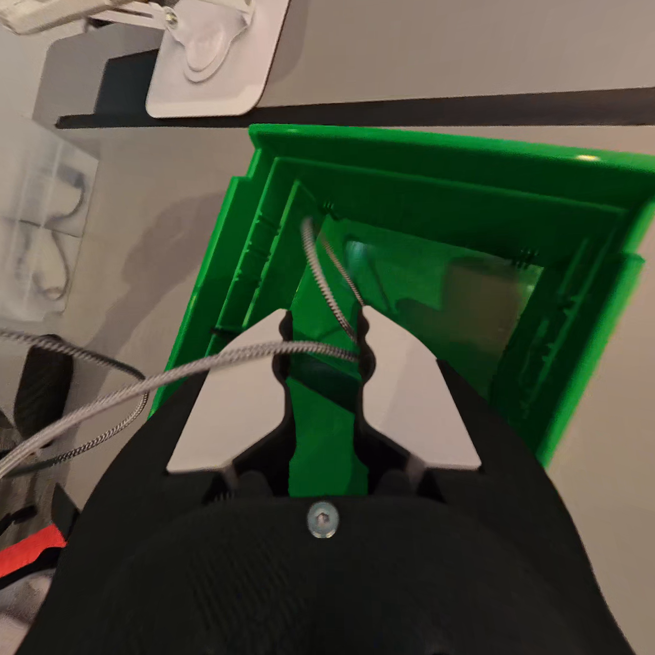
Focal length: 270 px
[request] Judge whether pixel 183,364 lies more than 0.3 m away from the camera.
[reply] no
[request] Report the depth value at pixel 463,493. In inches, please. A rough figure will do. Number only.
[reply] 2
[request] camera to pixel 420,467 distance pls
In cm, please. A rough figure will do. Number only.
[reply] 6
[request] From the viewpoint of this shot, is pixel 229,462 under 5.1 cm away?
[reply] no
